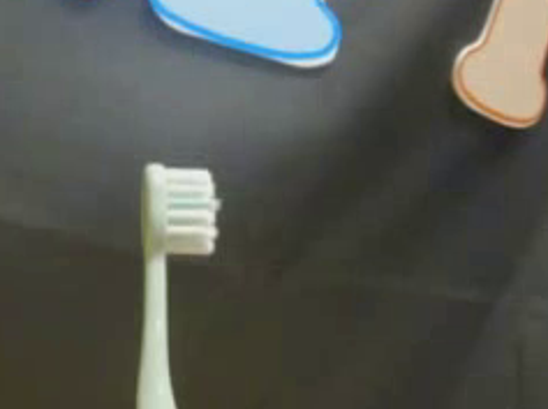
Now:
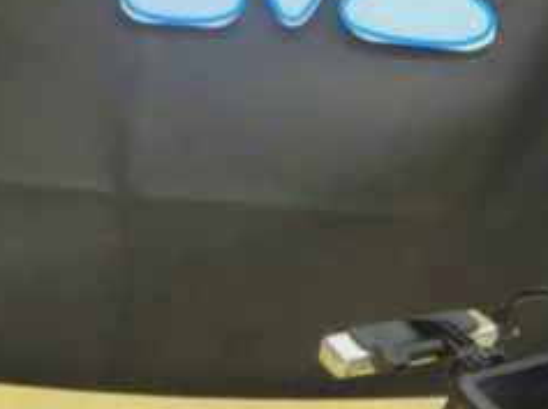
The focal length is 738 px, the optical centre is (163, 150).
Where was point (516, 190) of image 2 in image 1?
[324, 248]
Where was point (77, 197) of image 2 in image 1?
out of view
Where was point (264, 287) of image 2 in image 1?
out of view
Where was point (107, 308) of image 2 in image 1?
out of view
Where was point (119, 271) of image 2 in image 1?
out of view
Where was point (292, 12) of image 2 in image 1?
out of view
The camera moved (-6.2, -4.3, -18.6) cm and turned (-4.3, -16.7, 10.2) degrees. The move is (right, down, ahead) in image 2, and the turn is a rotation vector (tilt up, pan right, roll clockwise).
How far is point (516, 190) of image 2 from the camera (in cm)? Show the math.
In image 1: (324, 248)
Lens distortion: too large to triangulate
Depth ≈ 79.0 cm
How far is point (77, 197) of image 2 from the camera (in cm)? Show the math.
In image 1: out of view, so can't triangulate
Depth ≈ 78.6 cm
